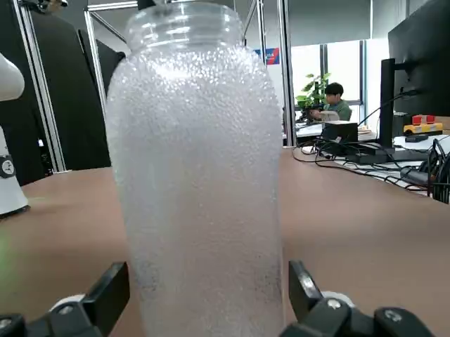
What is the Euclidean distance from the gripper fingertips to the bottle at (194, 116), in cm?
around 9.1cm
